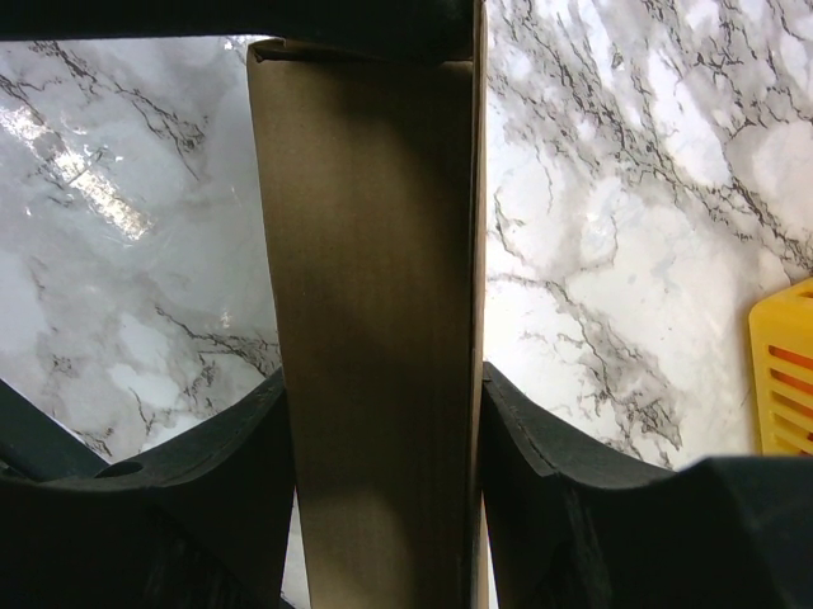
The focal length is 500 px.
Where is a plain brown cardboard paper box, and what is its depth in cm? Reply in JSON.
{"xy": [371, 145], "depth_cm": 10.1}
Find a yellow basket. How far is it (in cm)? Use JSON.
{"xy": [780, 320], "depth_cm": 23.9}
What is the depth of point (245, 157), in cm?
18.8
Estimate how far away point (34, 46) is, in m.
0.163
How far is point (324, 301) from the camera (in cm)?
11.3
